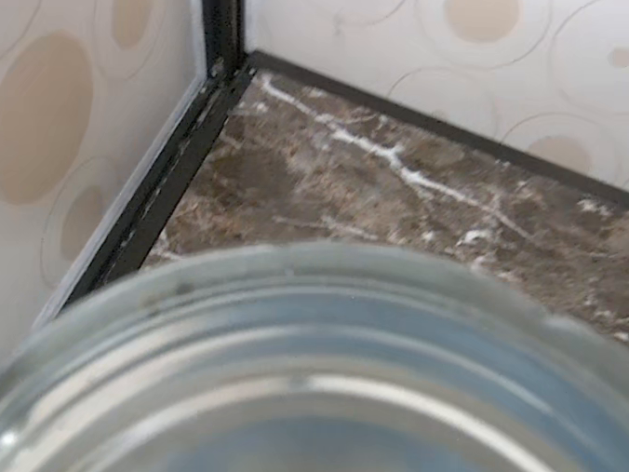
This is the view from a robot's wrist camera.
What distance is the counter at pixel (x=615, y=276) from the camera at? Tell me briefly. About 49.7 cm from the camera.
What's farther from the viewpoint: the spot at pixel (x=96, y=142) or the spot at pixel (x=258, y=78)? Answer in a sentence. The more distant is the spot at pixel (x=258, y=78).
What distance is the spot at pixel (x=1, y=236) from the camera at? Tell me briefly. 39.2 cm or so.
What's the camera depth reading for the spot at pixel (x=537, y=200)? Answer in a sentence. It's about 52.5 cm away.
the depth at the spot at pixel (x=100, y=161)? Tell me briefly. About 48.0 cm.
